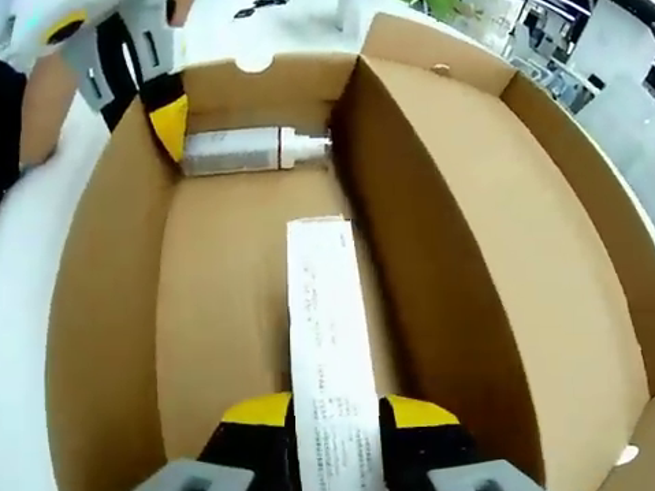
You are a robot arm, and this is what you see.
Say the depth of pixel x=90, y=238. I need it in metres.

0.093 metres

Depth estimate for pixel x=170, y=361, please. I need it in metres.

0.144 metres

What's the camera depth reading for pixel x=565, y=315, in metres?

0.103 metres

